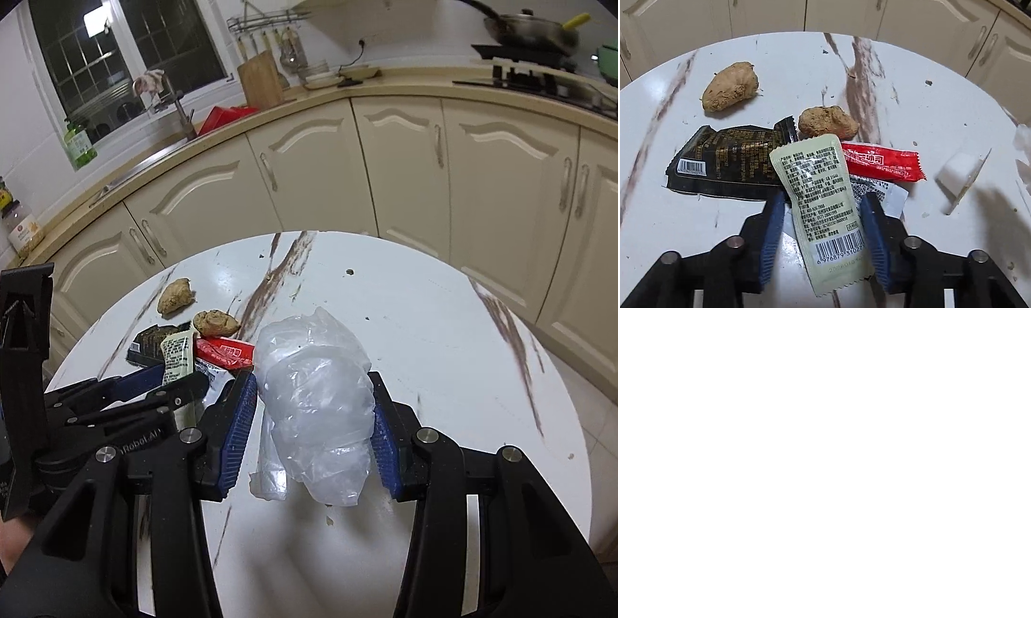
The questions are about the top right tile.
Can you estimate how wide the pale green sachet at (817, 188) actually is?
I'd say 34mm.
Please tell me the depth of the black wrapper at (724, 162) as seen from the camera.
That's 134mm.
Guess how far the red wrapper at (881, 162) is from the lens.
136mm.
